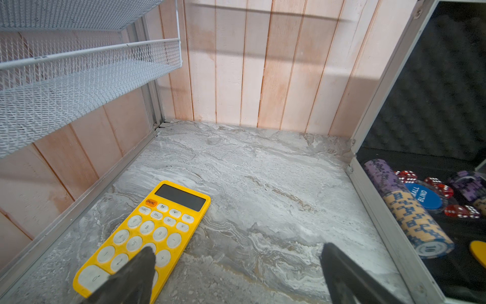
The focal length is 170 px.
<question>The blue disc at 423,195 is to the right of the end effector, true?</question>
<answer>Yes.</answer>
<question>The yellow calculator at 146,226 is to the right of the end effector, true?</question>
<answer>No.</answer>
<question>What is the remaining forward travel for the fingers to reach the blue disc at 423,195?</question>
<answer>14.0cm.</answer>
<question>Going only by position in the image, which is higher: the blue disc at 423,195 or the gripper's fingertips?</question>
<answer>The blue disc at 423,195.</answer>
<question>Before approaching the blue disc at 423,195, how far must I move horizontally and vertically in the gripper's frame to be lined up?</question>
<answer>Right 27.8cm; down 7.8cm.</answer>
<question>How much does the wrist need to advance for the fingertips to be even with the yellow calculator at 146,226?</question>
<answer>8.5cm.</answer>
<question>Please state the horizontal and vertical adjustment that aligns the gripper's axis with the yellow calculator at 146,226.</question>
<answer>Left 11.1cm; down 7.7cm.</answer>
